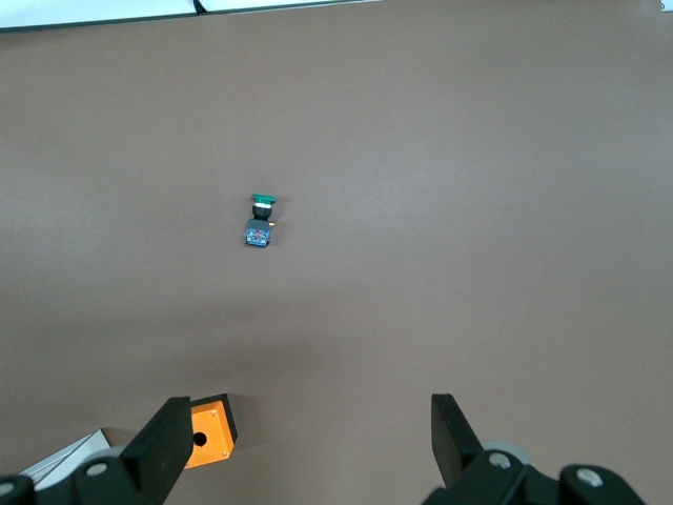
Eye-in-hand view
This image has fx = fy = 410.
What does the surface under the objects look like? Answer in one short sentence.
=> It is a plain, smooth, greyish-brown surface.
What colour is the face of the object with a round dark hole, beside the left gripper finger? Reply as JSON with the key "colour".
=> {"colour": "orange"}
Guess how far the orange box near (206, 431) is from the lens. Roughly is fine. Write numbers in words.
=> twenty-four inches
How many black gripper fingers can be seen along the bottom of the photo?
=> Two fingers
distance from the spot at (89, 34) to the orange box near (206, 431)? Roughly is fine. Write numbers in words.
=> twenty-five inches
